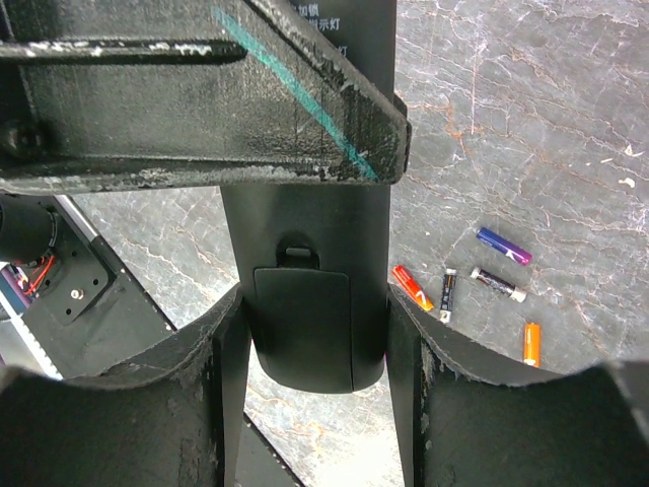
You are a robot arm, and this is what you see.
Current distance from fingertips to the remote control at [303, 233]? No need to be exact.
0.05m

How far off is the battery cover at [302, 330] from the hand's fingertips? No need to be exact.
0.03m

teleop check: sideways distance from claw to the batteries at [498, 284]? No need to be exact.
0.14m right

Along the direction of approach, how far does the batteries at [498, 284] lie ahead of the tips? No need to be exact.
0.09m

